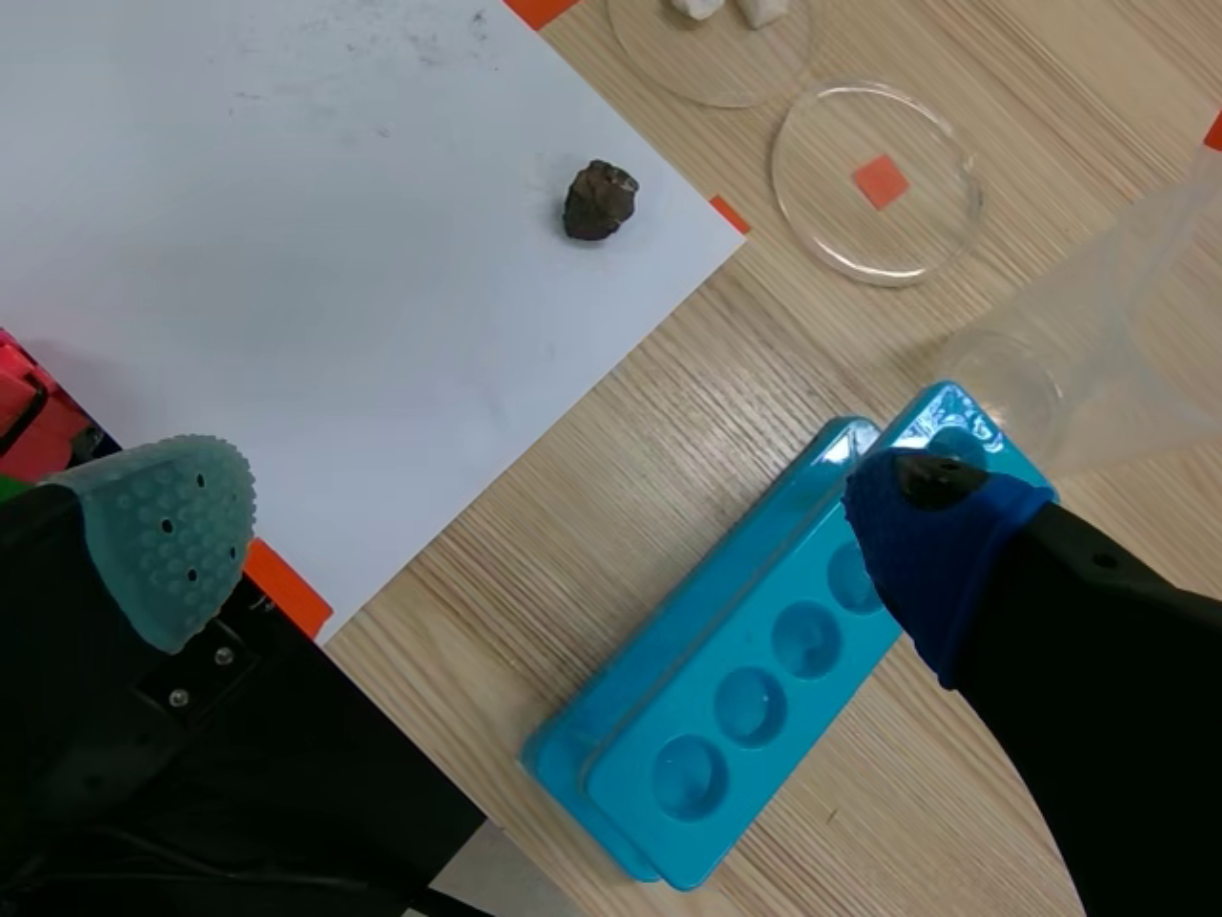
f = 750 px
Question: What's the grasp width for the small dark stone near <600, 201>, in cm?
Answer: About 2.4 centimetres

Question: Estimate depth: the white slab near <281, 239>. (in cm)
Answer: About 25.6 centimetres

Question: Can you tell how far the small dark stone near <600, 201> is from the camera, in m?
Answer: About 0.263 metres

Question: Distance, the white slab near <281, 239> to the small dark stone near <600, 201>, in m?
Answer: About 0.111 metres

